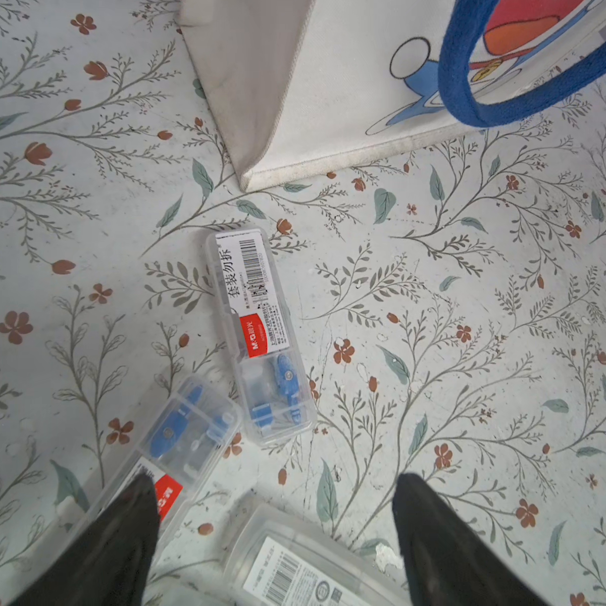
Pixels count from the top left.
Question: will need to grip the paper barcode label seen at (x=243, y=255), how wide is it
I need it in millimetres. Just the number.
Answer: 30

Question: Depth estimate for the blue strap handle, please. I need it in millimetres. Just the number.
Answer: 196

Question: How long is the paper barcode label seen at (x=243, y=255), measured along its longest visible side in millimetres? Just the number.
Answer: 75

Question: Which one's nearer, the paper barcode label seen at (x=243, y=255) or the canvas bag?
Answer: canvas bag

